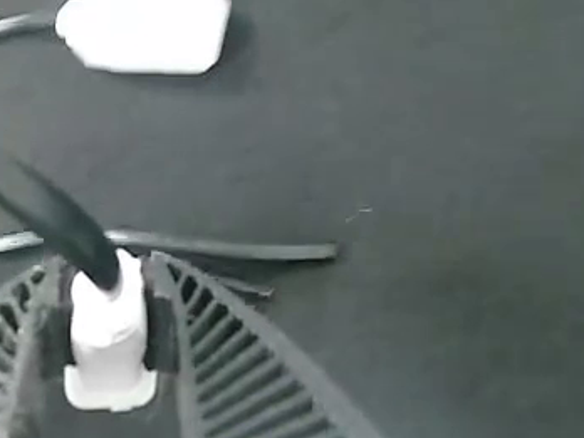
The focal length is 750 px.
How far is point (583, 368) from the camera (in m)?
0.194
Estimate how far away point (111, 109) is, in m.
0.260
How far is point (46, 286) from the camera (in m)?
0.119
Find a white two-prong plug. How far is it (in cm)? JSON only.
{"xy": [106, 353], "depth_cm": 11.6}
